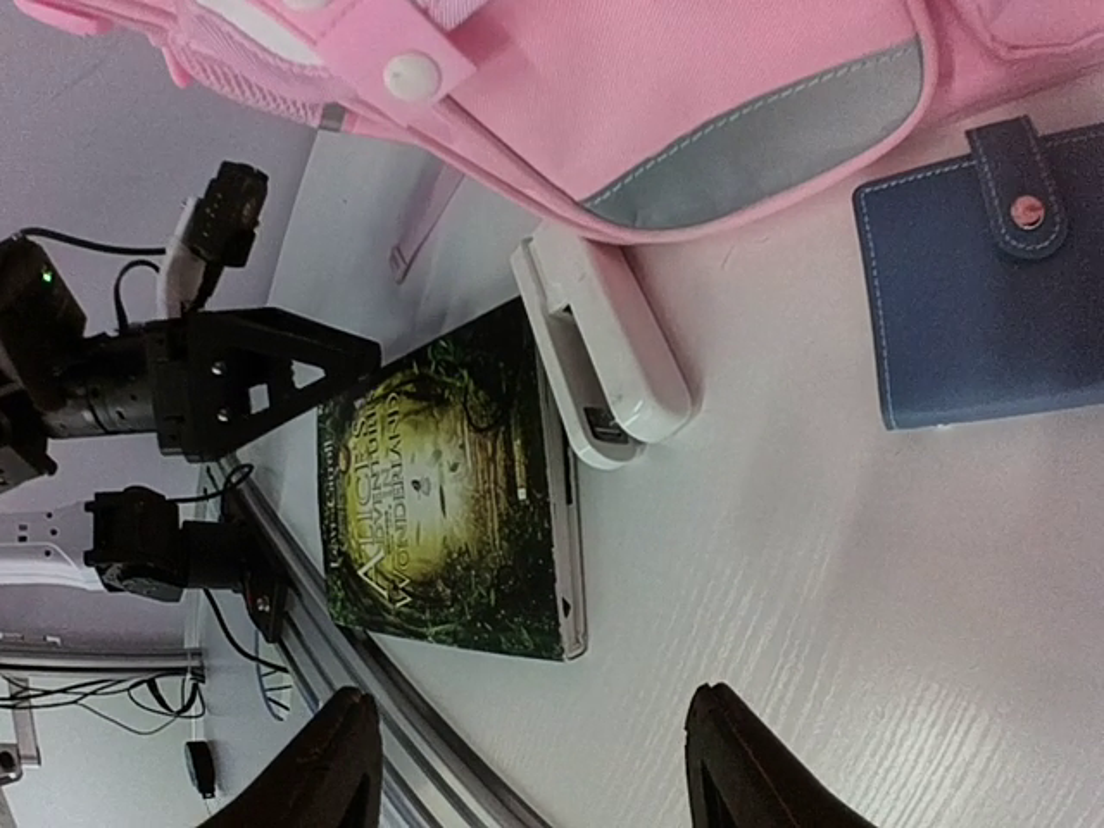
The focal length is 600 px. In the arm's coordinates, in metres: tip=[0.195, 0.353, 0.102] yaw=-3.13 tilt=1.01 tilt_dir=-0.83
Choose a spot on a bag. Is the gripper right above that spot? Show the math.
Bag: pixel (633, 119)
Where the gripper would land: (794, 630)
Error right in the picture ≈ 0.005 m, ignoring height (the point only appears left of the landing spot because of the viewpoint)
Error up in the picture ≈ 0.133 m
Picture right, in the arm's axes = (cos(yaw), sin(yaw)) = (cos(-3.13), sin(-3.13)) = (-1.000, -0.012)
Picture up, in the arm's axes = (-sin(yaw), cos(yaw)) = (0.012, -1.000)
Move = error right · picture right + error up · picture up = 0.005 · (-1.000, -0.012) + 0.133 · (0.012, -1.000) = (-0.003, -0.133) m
Target = tip + move = (0.195, 0.353) + (-0.003, -0.133) = (0.192, 0.220) m
Distance to move = √((-0.003)² + (-0.133)²) = 0.133 m
Lined up (within 0.02 m)? 0.133 ≥ 0.02, so no
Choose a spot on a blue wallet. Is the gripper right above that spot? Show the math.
Blue wallet: pixel (984, 242)
Where the gripper would land: (794, 630)
Error right in the picture ≈ 0.075 m
Error up in the picture ≈ 0.101 m
Picture right, in the arm's axes = (cos(yaw), sin(yaw)) = (cos(-3.13), sin(-3.13)) = (-1.000, -0.012)
Picture up, in the arm's axes = (-sin(yaw), cos(yaw)) = (0.012, -1.000)
Move = error right · picture right + error up · picture up = 0.075 · (-1.000, -0.012) + 0.101 · (0.012, -1.000) = (-0.074, -0.102) m
Target = tip + move = (0.195, 0.353) + (-0.074, -0.102) = (0.121, 0.251) m
Distance to move = √((-0.074)² + (-0.102)²) = 0.126 m
Lined up (within 0.02 m)? 0.126 ≥ 0.02, so no
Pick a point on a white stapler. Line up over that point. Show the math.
White stapler: pixel (614, 378)
Where the gripper would land: (794, 630)
Error right in the picture ≈ -0.046 m
Error up in the picture ≈ 0.084 m
Picture right, in the arm's axes = (cos(yaw), sin(yaw)) = (cos(-3.13), sin(-3.13)) = (-1.000, -0.012)
Picture up, in the arm's axes = (-sin(yaw), cos(yaw)) = (0.012, -1.000)
Move = error right · picture right + error up · picture up = -0.046 · (-1.000, -0.012) + 0.084 · (0.012, -1.000) = (0.047, -0.083) m
Target = tip + move = (0.195, 0.353) + (0.047, -0.083) = (0.242, 0.270) m
Distance to move = √(0.047² + (-0.083)²) = 0.095 m
Lined up to begin with (within 0.02 m)? 0.095 ≥ 0.02, so no
